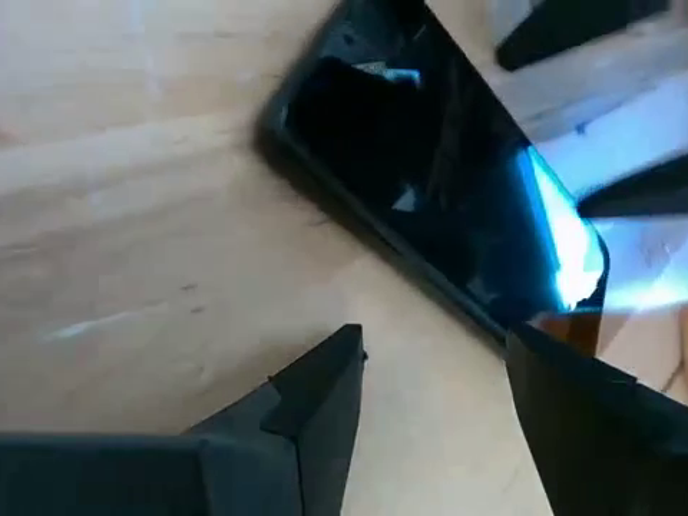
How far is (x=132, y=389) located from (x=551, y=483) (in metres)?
0.072

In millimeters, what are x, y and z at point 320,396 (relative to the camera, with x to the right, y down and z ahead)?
(-3, 21, 69)

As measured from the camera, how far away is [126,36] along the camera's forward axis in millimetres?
80

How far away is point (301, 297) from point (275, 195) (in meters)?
0.021

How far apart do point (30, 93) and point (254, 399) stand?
0.056 metres

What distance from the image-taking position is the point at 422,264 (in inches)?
4.36

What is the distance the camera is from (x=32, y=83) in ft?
0.237

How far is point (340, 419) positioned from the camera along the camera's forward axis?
3.17 inches

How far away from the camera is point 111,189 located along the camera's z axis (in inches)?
3.03

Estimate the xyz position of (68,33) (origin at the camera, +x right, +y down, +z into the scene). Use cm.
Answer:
(-4.3, -3.5, 7.5)

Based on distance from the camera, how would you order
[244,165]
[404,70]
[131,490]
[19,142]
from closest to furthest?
[131,490] < [19,142] < [244,165] < [404,70]

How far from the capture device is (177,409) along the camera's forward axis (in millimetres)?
78

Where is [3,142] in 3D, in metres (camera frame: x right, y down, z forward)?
(-0.048, -0.016, 0.070)

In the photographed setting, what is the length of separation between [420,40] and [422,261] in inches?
2.22

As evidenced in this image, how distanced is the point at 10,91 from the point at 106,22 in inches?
0.75

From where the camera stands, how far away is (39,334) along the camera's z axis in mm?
69

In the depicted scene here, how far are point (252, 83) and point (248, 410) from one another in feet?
0.204

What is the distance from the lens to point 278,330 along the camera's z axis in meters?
0.091

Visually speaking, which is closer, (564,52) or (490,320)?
(490,320)

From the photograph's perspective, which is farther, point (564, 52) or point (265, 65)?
point (564, 52)

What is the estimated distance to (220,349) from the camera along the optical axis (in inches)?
3.31

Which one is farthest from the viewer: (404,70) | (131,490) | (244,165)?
(404,70)

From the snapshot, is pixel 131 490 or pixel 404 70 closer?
pixel 131 490
